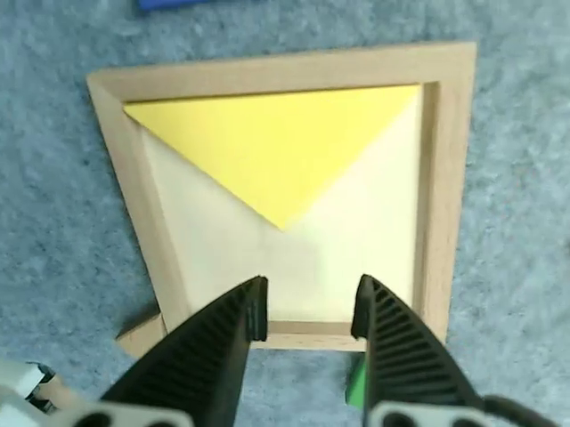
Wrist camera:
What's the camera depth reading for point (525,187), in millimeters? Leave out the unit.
140

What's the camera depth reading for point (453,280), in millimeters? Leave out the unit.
162

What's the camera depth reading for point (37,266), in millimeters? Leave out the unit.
183

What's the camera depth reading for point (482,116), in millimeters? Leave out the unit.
131

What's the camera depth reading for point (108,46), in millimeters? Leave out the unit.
133

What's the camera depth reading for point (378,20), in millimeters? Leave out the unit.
120

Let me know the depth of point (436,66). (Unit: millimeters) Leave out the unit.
117

